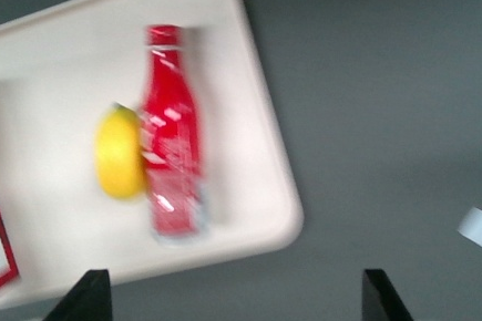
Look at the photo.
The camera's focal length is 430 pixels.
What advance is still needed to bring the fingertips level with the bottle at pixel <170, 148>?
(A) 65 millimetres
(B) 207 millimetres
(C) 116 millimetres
B

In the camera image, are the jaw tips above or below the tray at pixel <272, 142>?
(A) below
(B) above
A

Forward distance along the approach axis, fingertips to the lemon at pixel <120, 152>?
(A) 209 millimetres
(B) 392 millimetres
A

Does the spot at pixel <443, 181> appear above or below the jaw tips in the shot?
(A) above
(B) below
A

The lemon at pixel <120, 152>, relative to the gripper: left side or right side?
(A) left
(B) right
A

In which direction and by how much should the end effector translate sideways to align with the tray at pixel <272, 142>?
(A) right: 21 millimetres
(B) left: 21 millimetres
A

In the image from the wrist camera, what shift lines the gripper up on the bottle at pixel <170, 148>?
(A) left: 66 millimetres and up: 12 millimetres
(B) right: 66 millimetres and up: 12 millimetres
A

